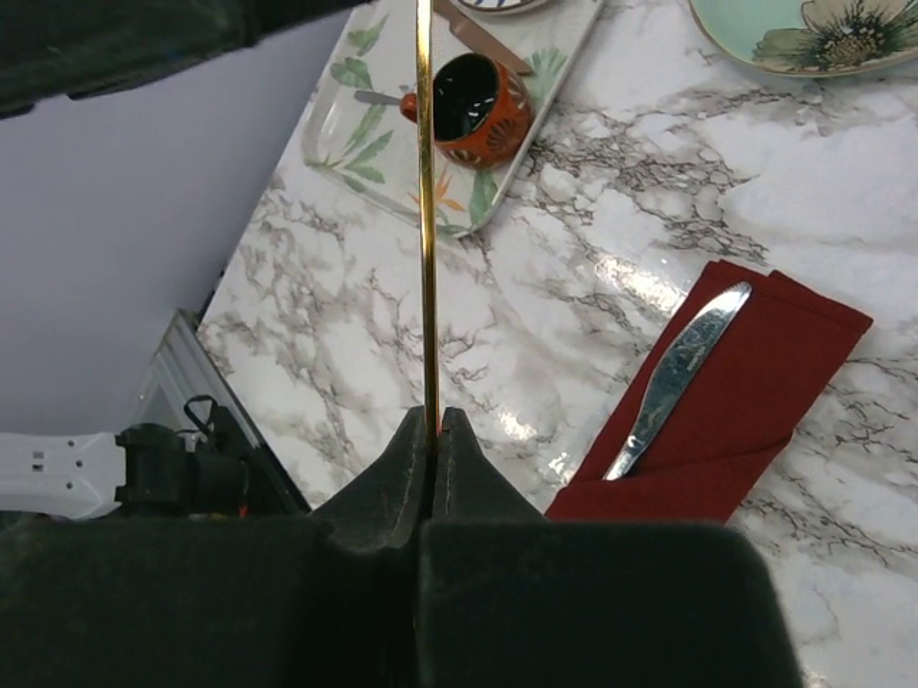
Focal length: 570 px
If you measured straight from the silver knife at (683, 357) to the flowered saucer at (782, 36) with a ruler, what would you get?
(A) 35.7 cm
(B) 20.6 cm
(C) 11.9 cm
B
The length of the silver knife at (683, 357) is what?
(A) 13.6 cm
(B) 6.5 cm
A
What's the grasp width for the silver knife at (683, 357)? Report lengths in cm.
2.1 cm.
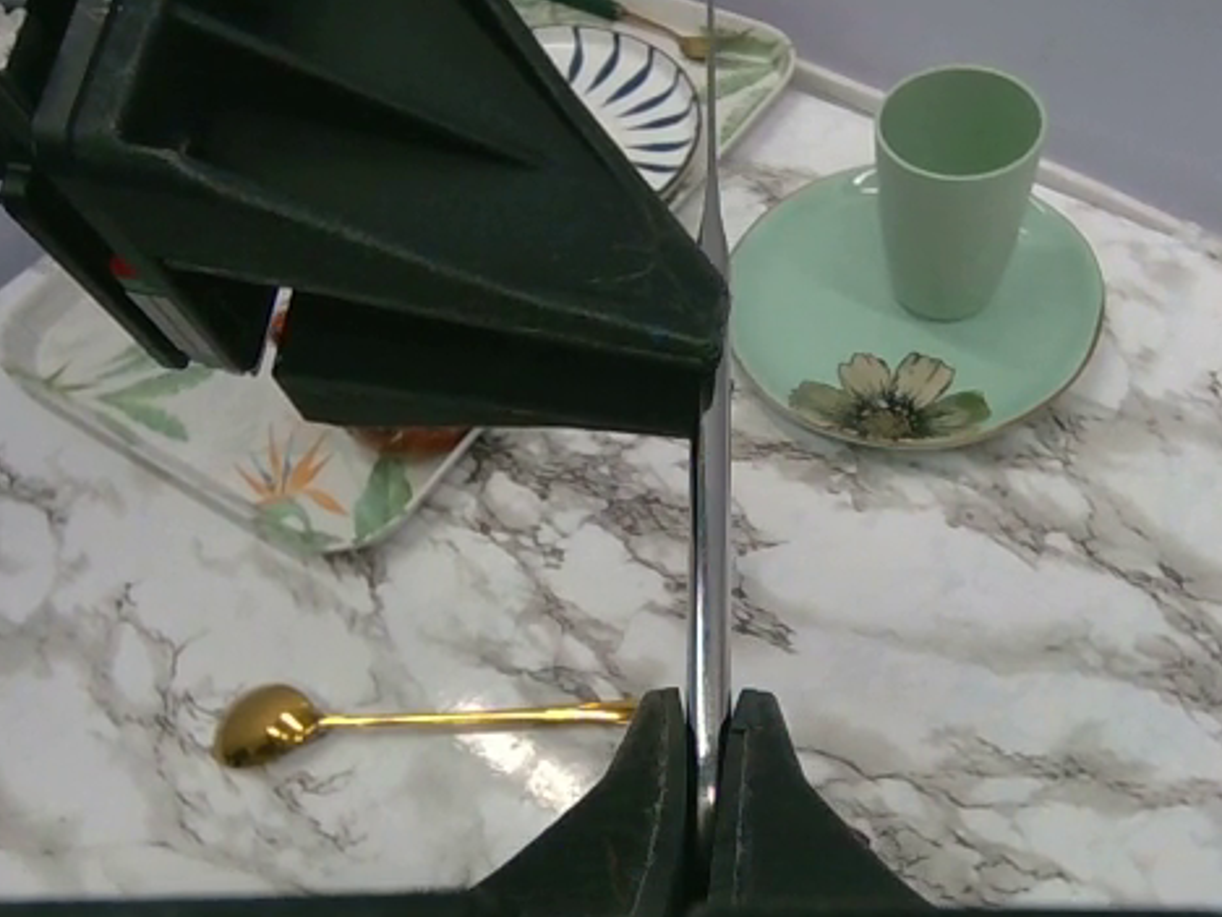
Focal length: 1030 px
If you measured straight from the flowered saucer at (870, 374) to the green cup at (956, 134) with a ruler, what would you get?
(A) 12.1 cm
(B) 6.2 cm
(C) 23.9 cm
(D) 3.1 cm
A
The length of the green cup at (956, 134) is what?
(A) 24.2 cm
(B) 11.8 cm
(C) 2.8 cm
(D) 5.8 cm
B
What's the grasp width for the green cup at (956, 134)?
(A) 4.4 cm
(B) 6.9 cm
B
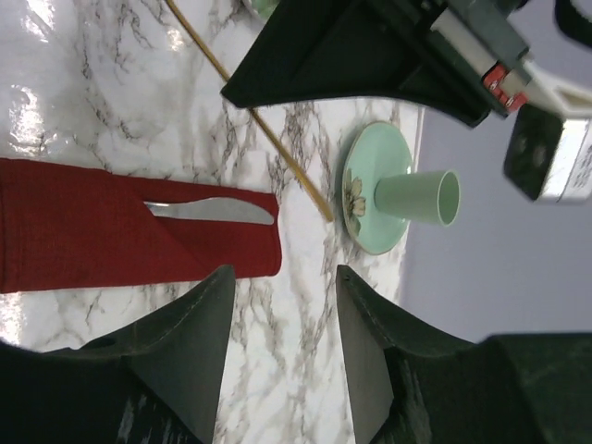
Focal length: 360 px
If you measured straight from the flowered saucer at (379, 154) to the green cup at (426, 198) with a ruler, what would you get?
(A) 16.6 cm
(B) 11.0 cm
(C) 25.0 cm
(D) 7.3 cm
B
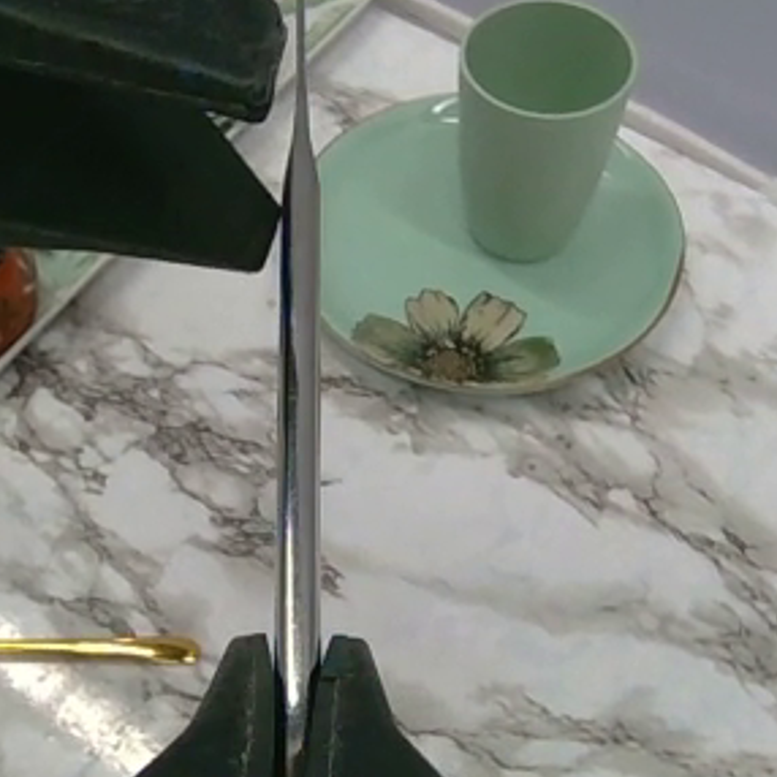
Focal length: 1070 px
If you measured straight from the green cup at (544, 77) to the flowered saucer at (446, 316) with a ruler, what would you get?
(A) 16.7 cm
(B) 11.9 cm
B
